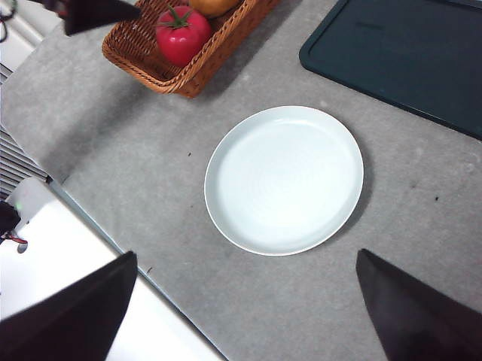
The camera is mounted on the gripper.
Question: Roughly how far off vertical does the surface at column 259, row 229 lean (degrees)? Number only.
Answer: 87

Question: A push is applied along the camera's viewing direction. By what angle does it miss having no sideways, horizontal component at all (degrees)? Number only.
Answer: 30

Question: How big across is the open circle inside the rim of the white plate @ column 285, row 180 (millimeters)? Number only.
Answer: 174

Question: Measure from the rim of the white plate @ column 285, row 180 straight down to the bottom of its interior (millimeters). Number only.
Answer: 12

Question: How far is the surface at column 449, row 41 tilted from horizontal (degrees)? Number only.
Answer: 0

